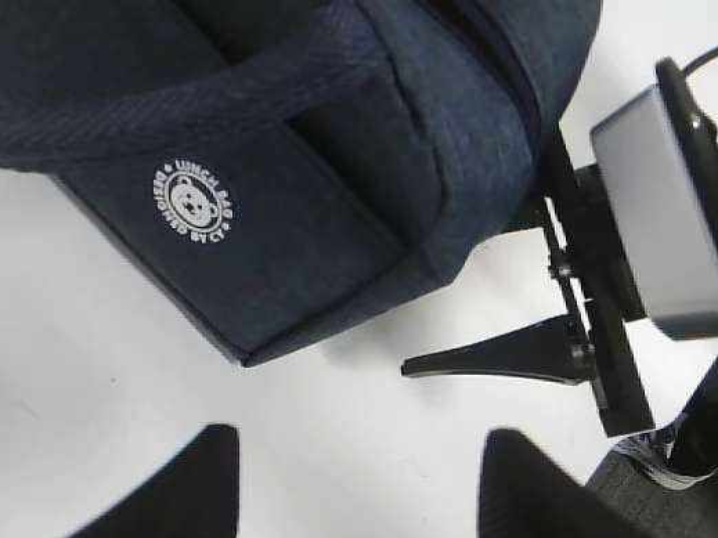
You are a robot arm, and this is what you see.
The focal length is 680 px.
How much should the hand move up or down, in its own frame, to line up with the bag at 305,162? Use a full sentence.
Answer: The up/down move of the end effector in its own frame that lines it up with the bag at 305,162 is 4.0 centimeters up.
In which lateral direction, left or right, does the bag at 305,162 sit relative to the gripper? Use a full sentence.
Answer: With respect to the fingers, the bag at 305,162 is located on the left.
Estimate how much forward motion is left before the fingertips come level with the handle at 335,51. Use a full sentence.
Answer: The approach-axis offset between the TCP and the handle at 335,51 is 5.7 centimeters.
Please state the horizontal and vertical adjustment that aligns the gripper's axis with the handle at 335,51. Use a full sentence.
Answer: To line the gripper up with the handle at 335,51 in its own frame, it should move 0.6 centimeters to the left and 7.2 centimeters up.
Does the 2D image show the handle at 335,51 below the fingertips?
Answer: No.
